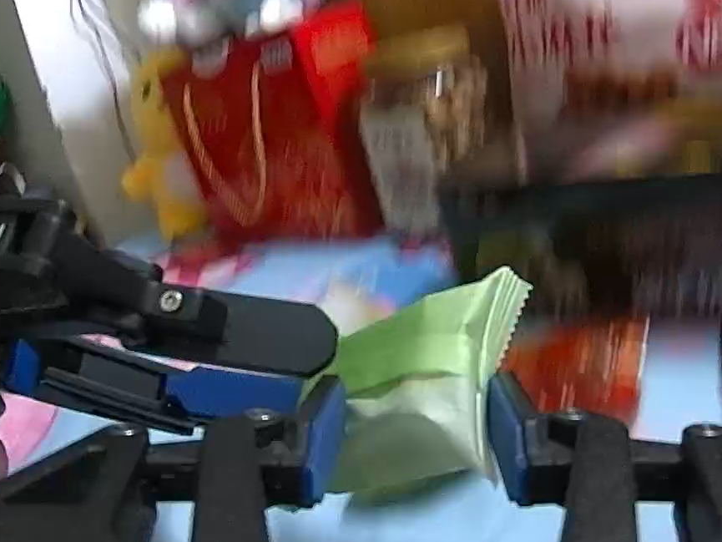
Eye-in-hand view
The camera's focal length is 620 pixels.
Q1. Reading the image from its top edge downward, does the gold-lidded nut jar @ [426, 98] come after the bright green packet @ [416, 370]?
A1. no

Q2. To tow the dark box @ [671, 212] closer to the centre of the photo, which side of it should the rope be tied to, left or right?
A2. left

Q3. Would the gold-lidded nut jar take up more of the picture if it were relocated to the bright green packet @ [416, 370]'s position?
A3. yes

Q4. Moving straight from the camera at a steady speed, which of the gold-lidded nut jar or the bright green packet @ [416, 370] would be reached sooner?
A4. the bright green packet

